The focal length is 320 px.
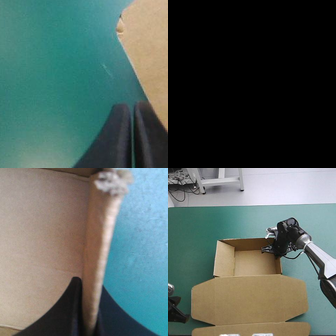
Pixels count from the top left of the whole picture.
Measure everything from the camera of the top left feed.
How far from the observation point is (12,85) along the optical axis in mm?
328

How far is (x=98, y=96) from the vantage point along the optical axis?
303 millimetres

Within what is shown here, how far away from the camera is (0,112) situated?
0.326 m

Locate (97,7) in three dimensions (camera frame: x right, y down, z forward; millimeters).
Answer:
(13, -77, 320)

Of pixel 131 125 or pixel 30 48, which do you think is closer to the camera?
pixel 131 125

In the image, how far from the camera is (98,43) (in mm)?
313

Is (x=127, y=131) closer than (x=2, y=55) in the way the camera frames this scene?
Yes

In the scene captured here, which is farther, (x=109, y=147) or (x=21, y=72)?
(x=21, y=72)

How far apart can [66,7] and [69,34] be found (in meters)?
0.030

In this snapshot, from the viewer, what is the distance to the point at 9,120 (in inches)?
12.68

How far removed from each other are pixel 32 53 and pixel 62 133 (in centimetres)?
8.5

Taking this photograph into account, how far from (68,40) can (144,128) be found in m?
0.234

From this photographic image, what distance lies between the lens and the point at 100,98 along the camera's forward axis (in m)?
0.303

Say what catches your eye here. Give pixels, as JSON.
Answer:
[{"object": "small notch", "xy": [118, 25]}]

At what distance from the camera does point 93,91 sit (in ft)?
1.002

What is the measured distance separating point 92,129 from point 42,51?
91 millimetres

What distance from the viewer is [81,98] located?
307mm

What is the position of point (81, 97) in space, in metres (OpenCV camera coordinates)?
(-0.002, 0.012, 0.307)
